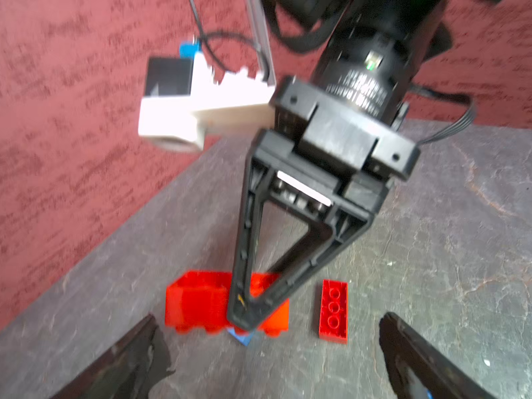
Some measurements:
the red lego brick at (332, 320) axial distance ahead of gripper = 11.8 cm
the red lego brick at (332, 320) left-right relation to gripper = right
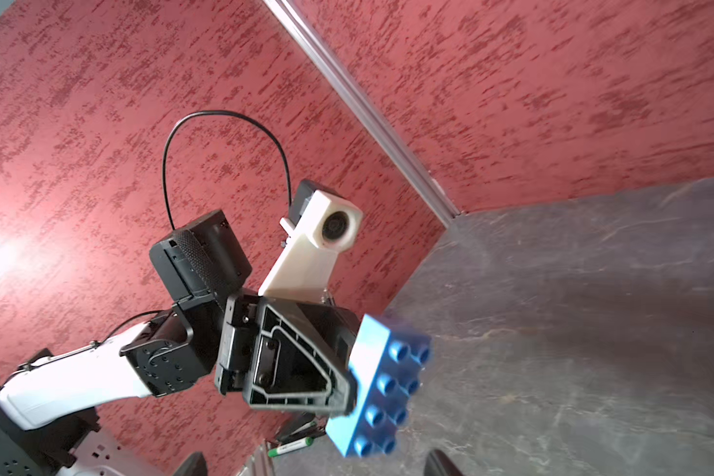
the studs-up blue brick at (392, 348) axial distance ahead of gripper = 5.9 cm
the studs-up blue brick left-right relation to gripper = right
